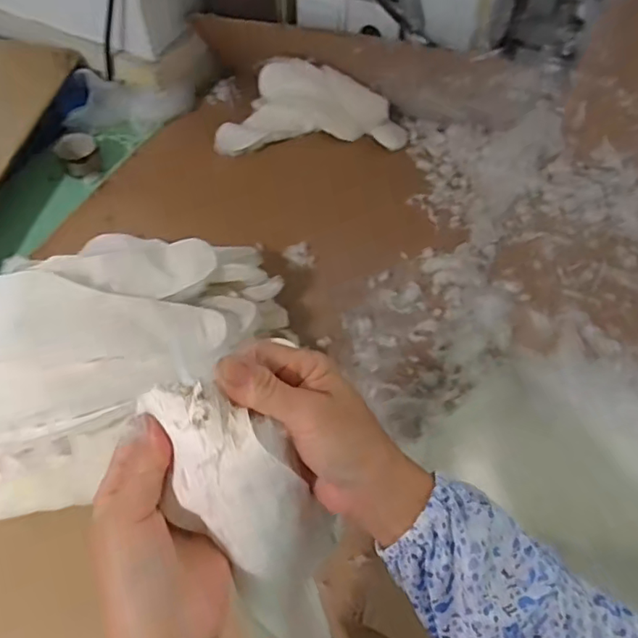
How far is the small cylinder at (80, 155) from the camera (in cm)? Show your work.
Edge pixels: (53, 152), (99, 152)
Real size ≈ 7.0 cm
Size in the image = 99 − 53 = 46 px
Focal length ≈ 540 px
Depth = focal length × real size ÷ size in the image = 540 × 7.0 ÷ 46 = 82.2 cm
